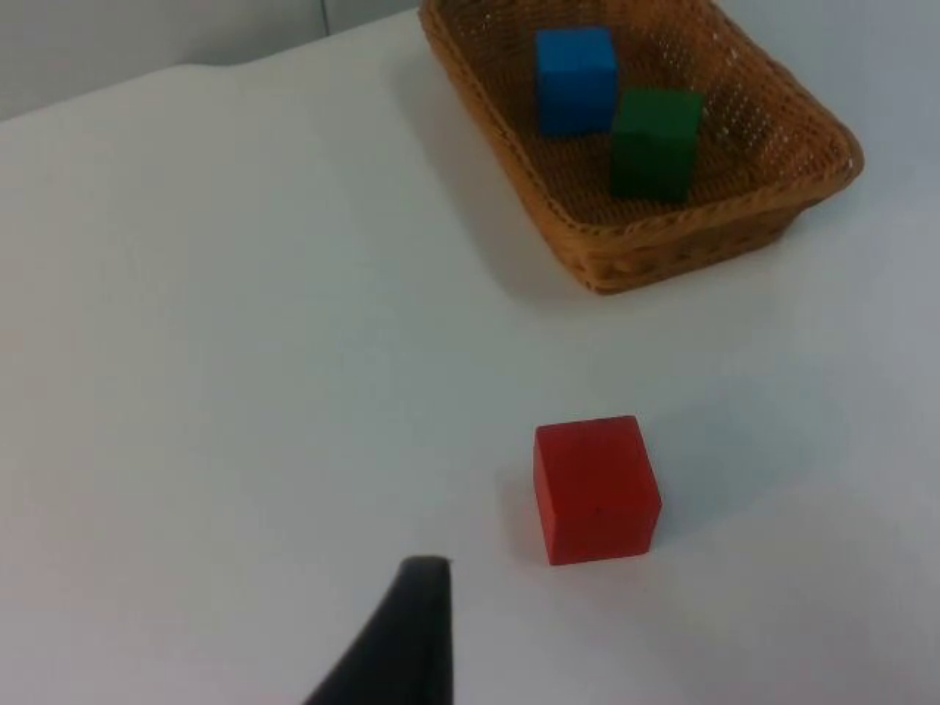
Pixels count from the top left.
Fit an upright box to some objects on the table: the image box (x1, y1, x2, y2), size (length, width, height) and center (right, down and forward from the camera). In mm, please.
- red cube: [535, 417, 661, 565]; [51, 50, 49]; [57, 69, 430] mm

